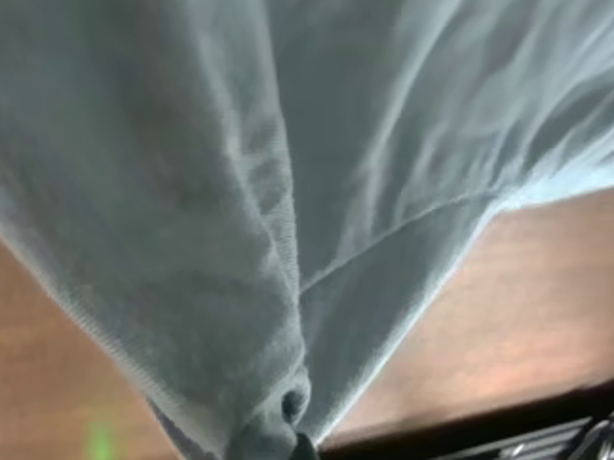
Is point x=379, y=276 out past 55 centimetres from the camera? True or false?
false

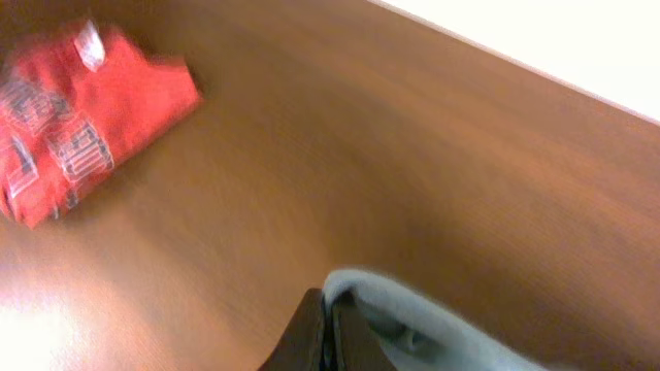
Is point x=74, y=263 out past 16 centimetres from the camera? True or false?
true

